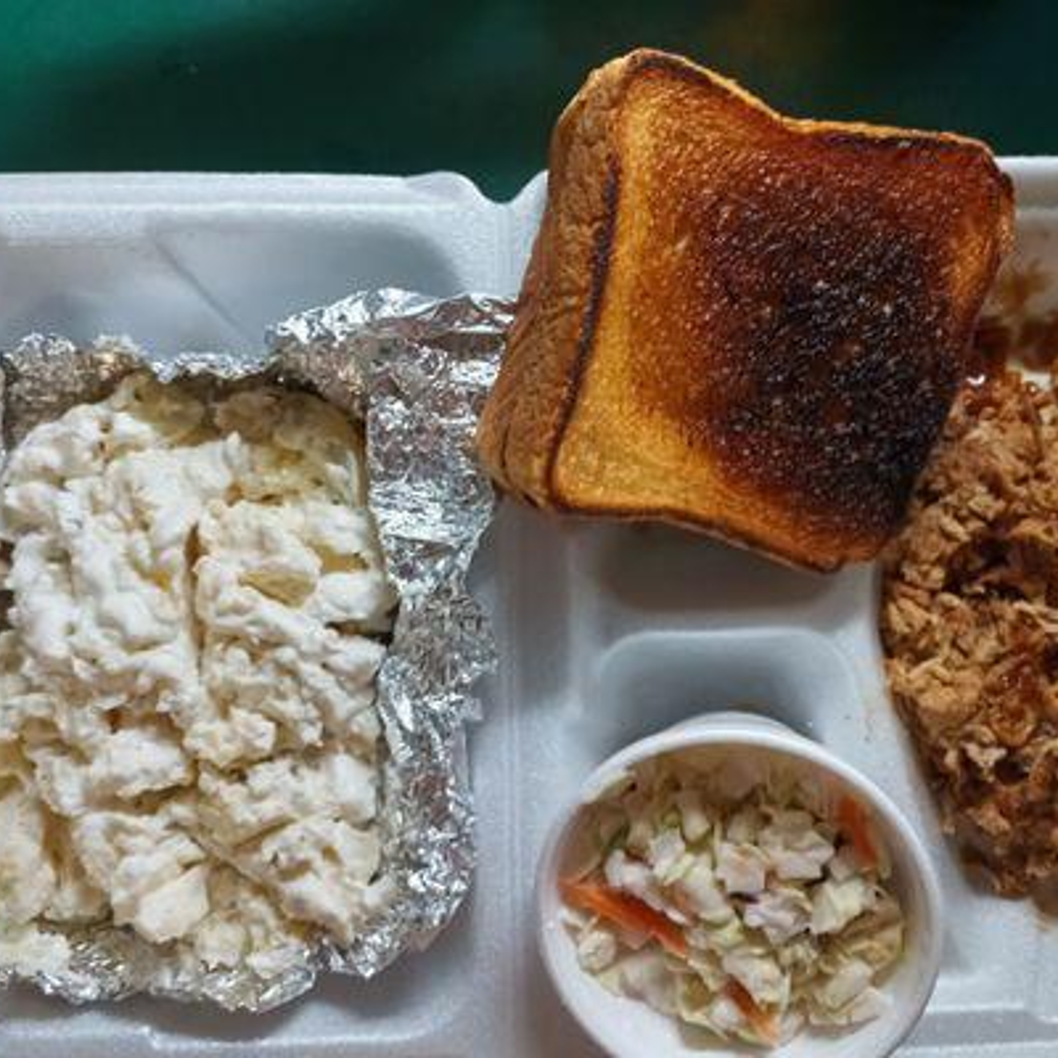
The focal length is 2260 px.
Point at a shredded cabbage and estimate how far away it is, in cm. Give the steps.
Location: (736, 897)
Edges: (583, 815), (882, 979)
Apparent size = √((882 − 583)² + (979 − 815)²) = 341 px
Physical size ≈ 7.0 cm
Distance = focal length × physical size ÷ apparent size = 2260 × 7.0 ÷ 341 = 46.4 cm
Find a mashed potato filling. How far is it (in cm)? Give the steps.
Location: (167, 678)
Edges: (157, 942), (189, 387)
Apparent size = √((189 − 157)² + (942 − 387)²) = 556 px
Physical size ≈ 11.6 cm
Distance = focal length × physical size ÷ apparent size = 2260 × 11.6 ÷ 556 = 47.2 cm
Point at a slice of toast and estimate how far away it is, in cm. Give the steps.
Location: (739, 316)
Edges: (480, 448), (1009, 183)
Apparent size = √((1009 − 480)² + (448 − 183)²) = 592 px
Physical size ≈ 12.2 cm
Distance = focal length × physical size ÷ apparent size = 2260 × 12.2 ÷ 592 = 46.6 cm
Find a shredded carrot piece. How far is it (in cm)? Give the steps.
Location: (625, 913)
Edges: (562, 882), (686, 942)
Apparent size = √((686 − 562)² + (942 − 882)²) = 138 px
Physical size ≈ 2.8 cm
Distance = focal length × physical size ÷ apparent size = 2260 × 2.8 ÷ 138 = 45.9 cm
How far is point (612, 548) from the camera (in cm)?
49.4
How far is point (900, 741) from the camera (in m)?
0.498
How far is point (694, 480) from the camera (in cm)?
46.7
